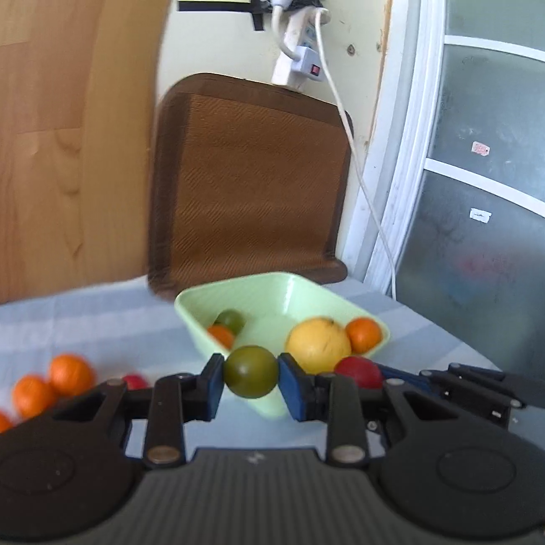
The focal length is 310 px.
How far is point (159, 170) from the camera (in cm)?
37.2
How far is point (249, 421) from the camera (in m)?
0.24
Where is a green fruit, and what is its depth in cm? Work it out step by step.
Position in the image: (251, 367)
Edges: (250, 346), (250, 398)
Size in pixels = 398 − 346 = 52 px
Actual size ≈ 2.5 cm
Depth = focal length × actual size ÷ size in pixels = 310 × 2.5 ÷ 52 = 14.9 cm
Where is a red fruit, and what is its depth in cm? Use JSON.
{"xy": [139, 379], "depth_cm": 23.1}
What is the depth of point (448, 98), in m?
0.43
